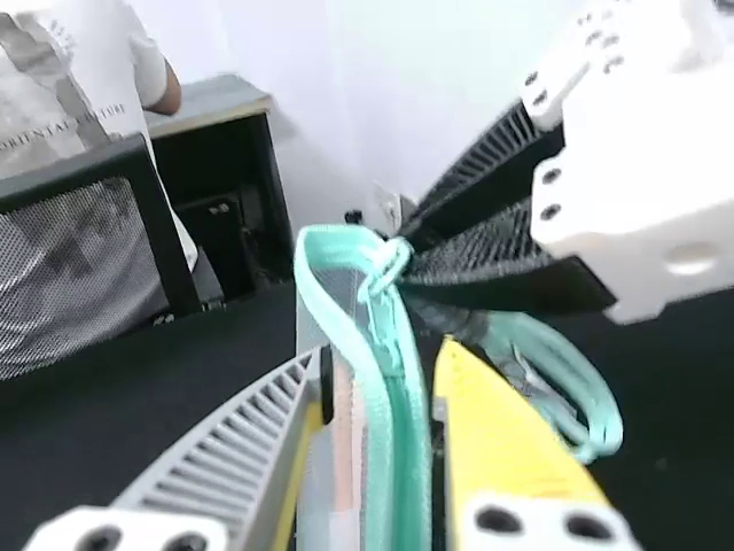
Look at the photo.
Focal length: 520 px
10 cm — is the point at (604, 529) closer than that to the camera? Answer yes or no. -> Yes
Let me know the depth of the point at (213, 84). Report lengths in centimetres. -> 171.1 cm
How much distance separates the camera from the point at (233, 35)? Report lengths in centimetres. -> 162.1 cm
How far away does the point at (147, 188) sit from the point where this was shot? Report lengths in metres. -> 0.601 m
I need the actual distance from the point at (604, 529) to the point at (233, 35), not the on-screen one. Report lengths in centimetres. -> 177.3 cm
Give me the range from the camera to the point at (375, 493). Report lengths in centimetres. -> 14.5 cm
